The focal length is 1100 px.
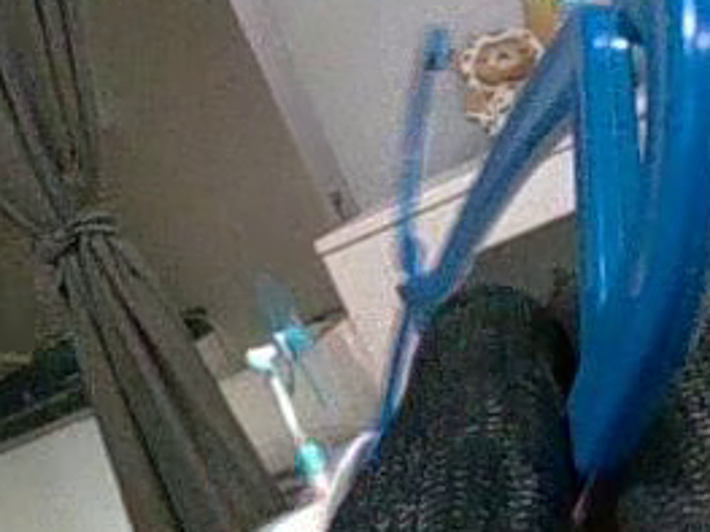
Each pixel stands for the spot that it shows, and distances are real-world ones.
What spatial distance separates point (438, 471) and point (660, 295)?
0.017 m

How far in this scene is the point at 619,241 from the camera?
0.067 metres

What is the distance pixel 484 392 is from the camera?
0.235ft

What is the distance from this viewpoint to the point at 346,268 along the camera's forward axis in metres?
1.186

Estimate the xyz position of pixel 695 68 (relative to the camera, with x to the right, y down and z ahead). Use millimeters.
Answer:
(19, -11, 60)

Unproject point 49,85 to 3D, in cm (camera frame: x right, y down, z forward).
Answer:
(-41.6, -25.0, 152.7)

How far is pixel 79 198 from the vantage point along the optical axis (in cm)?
155.9

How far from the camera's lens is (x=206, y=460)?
1537mm

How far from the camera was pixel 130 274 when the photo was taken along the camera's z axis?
1564mm

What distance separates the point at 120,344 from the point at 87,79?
1.208 ft

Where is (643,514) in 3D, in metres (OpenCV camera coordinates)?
(0.017, 0.015, 0.065)

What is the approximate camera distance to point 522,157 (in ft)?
0.354

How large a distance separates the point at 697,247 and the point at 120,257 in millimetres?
1544

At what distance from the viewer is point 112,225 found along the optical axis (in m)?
1.572

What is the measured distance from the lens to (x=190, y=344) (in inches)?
61.57
